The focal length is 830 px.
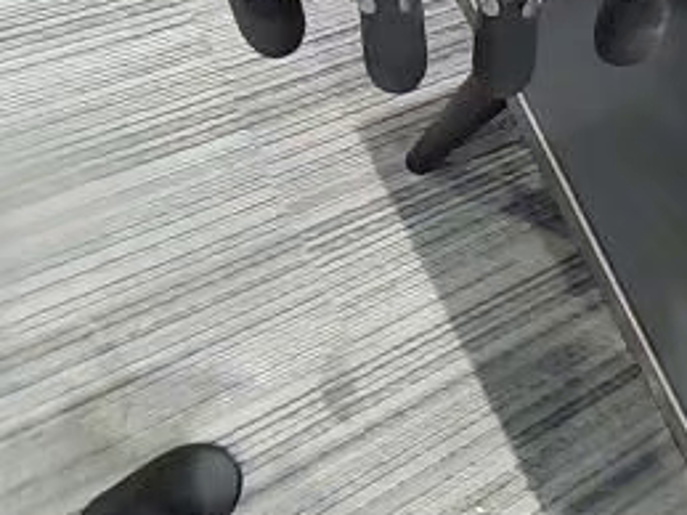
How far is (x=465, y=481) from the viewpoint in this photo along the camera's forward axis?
2.033 ft

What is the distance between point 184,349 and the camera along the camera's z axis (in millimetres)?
590

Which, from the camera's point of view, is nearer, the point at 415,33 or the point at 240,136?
the point at 415,33

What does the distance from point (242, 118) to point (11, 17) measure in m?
0.169

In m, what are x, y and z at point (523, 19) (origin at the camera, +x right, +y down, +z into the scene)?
(0.037, -0.049, 0.162)

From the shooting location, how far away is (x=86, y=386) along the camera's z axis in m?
0.574

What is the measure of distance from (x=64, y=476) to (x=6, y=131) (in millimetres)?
230

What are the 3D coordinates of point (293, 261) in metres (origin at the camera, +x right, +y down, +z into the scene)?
(-0.036, 0.002, 0.615)

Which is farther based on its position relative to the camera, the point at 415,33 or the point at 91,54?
the point at 91,54

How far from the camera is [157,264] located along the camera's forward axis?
59.4 cm

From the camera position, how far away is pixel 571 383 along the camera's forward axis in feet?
2.139

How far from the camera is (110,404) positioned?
1.888 feet

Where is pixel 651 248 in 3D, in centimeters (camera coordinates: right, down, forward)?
(14.8, -0.4, 38.0)

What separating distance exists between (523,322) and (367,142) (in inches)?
7.51

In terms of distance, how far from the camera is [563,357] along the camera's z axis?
2.143 feet

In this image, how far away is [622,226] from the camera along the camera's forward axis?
0.395m

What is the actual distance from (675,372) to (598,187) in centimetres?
10.3

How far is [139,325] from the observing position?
587mm

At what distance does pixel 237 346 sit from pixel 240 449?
0.227 feet

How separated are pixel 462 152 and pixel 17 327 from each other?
13.41 inches
